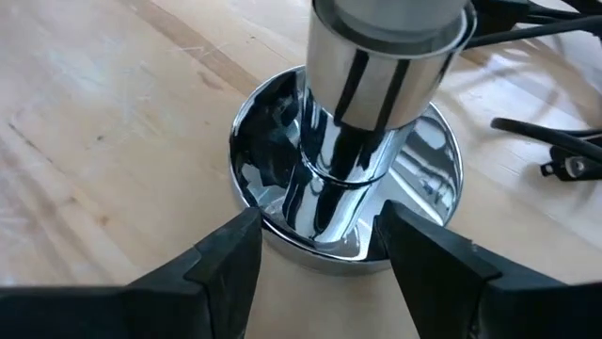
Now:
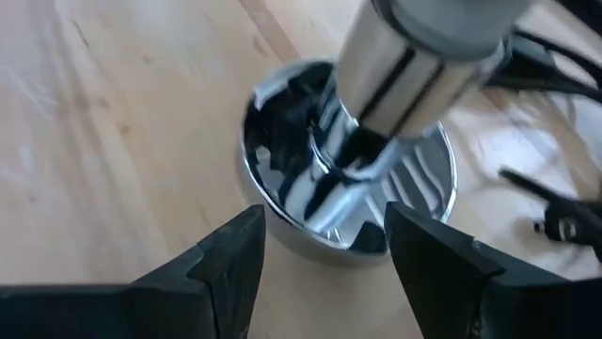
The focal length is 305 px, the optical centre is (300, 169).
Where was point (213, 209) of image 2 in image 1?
hidden
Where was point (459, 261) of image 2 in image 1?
on the gripper
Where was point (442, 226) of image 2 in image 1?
on the gripper
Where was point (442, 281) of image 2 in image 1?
on the gripper
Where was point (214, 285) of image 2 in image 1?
on the gripper
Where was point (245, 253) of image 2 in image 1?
on the gripper
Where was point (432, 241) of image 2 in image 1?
on the gripper
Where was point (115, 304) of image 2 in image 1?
on the gripper
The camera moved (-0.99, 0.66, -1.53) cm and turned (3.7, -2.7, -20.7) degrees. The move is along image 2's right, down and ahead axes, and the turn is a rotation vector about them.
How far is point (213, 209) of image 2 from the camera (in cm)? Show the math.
Match in image 1: hidden, so can't triangulate
Estimated depth ≈ 12.0 cm
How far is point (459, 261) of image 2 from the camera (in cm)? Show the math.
Match in image 1: it moves with the camera, so can't triangulate
Estimated depth ≈ 6.7 cm
